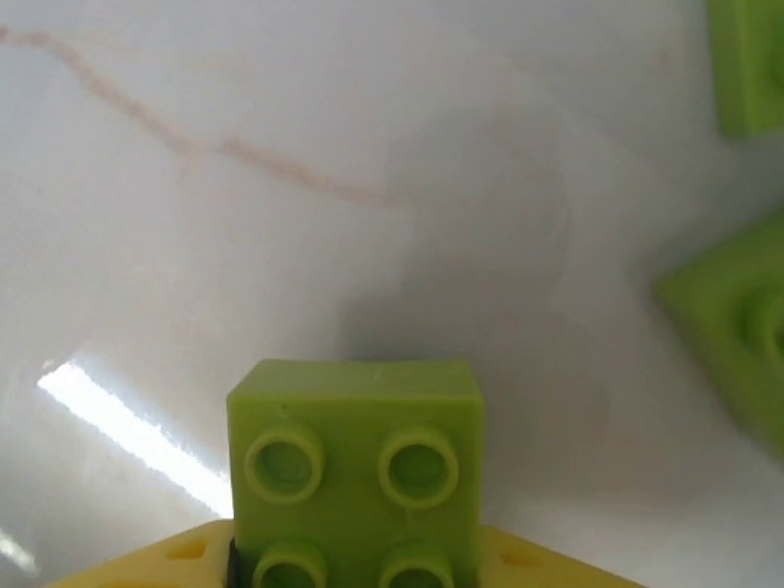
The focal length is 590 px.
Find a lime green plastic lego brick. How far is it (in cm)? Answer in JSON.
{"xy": [355, 454], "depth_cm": 7.5}
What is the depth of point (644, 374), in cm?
9.5
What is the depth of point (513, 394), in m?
0.100
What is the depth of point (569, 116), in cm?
8.8
